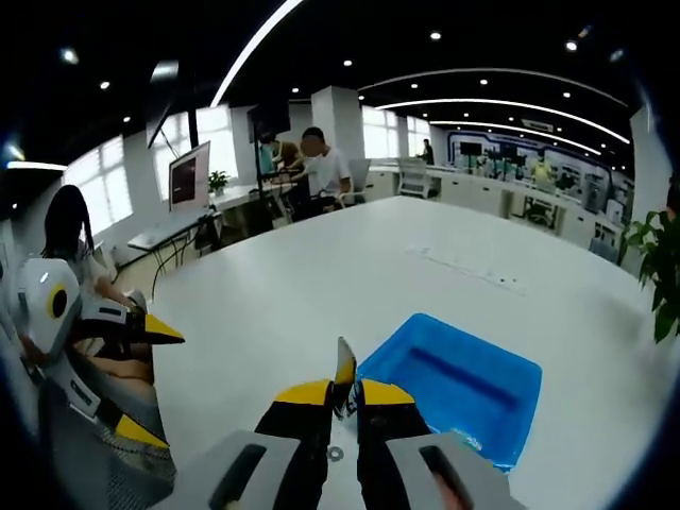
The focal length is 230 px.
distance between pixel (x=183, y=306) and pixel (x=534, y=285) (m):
0.73
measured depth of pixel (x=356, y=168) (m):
2.04
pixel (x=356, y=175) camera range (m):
2.06
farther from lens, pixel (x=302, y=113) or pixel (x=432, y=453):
pixel (x=302, y=113)
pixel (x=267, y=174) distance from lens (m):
1.56
